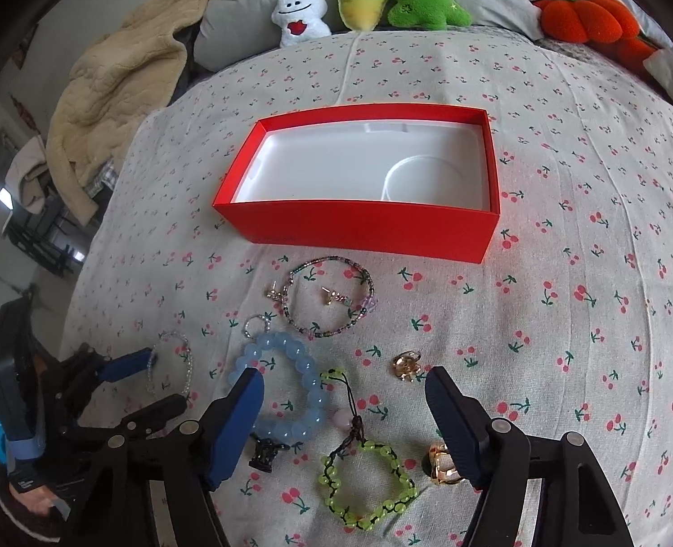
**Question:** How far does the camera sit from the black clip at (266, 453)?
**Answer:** 0.126 m

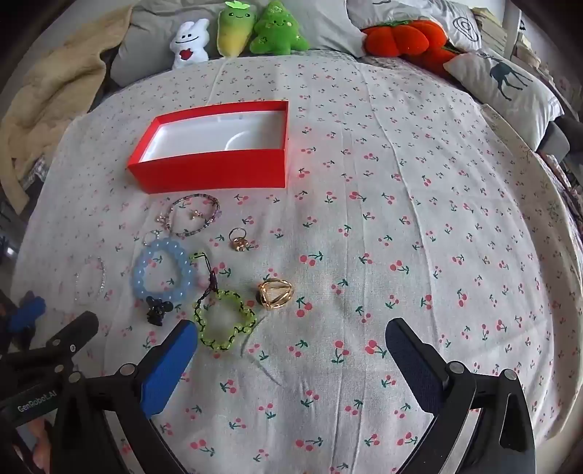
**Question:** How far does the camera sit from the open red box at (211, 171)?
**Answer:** 0.206 m

